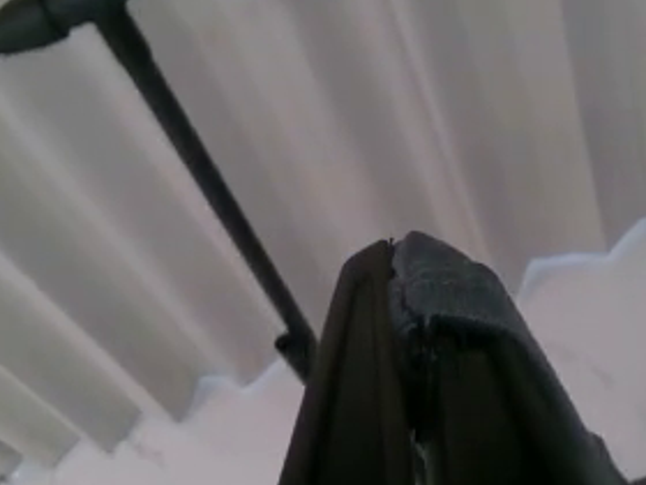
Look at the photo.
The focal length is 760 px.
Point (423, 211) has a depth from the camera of 1.4 metres.
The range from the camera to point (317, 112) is 1.3 metres.
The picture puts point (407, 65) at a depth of 1.2 metres.
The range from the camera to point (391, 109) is 1.3 metres.
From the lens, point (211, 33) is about 1.1 metres away.
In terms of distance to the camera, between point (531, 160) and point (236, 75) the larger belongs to point (531, 160).
